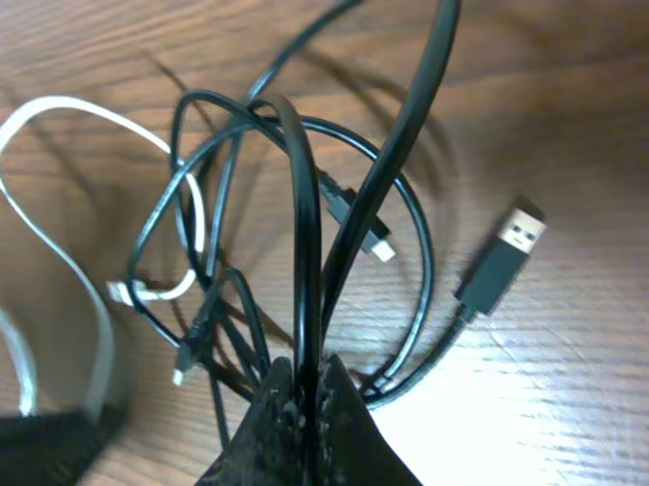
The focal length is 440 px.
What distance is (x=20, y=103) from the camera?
282 millimetres

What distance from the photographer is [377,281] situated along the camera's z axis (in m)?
0.191

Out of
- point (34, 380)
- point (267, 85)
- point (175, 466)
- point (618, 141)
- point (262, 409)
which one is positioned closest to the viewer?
point (262, 409)

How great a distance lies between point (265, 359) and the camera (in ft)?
0.685

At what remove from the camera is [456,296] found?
0.175 meters

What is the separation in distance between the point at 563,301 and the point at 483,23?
10.9 centimetres

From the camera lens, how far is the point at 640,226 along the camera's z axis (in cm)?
15.4

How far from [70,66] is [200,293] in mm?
168

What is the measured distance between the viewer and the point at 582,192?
16.0 cm

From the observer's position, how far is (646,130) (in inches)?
6.01

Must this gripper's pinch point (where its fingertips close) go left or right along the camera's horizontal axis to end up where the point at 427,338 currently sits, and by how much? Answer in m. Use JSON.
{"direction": "right", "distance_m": 0.049}

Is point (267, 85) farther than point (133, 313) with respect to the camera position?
No

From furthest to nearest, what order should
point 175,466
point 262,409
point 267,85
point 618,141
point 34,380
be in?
point 34,380
point 175,466
point 267,85
point 618,141
point 262,409

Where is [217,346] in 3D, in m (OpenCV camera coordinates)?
(-0.056, 0.054, 0.225)

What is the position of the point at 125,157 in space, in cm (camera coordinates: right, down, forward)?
(-11.6, -5.0, 24.6)

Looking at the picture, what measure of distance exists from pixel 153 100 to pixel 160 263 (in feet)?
0.298

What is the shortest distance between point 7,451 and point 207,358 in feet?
0.329

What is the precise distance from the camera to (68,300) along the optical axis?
0.271 metres

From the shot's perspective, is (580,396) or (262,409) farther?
(580,396)

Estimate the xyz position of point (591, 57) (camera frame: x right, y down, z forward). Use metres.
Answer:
(0.093, -0.065, 0.157)

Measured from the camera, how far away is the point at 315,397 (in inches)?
2.90

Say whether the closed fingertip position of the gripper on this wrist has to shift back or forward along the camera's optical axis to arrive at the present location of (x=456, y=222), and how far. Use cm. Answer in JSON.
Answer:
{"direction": "forward", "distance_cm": 8.3}

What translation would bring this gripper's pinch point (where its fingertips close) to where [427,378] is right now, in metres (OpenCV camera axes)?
(0.049, 0.022, 0.090)

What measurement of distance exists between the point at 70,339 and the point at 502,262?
0.258 m

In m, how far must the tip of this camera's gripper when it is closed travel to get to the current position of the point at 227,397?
0.145

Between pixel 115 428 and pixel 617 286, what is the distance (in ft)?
0.869
